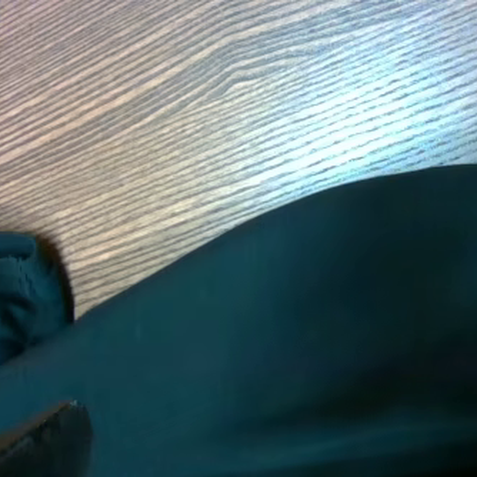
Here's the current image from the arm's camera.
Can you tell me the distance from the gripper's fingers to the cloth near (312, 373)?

14.0 cm in a straight line.

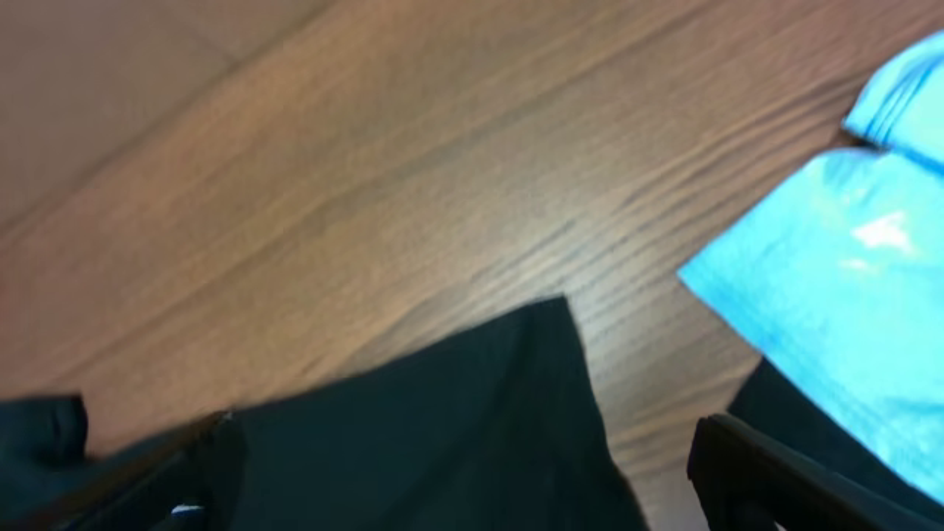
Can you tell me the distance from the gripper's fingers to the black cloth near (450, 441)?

21.6 cm in a straight line.

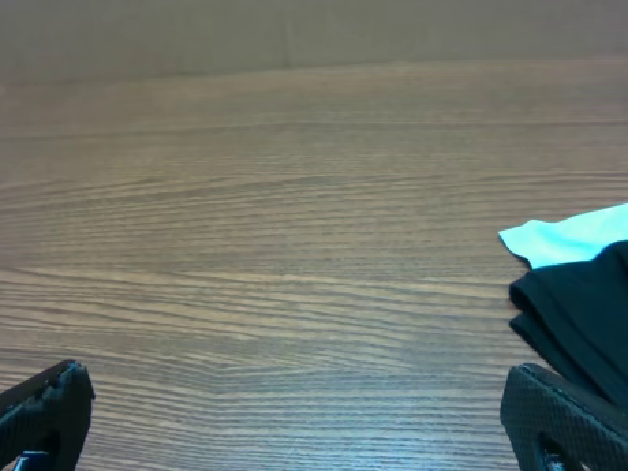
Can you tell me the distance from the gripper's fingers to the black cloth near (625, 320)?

25.1 cm in a straight line.

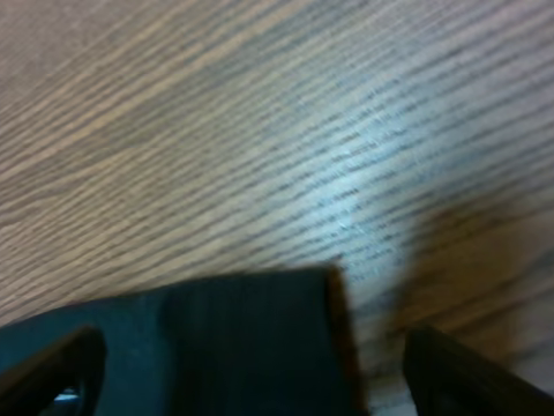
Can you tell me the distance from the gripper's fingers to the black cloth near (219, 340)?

3.6 cm in a straight line.

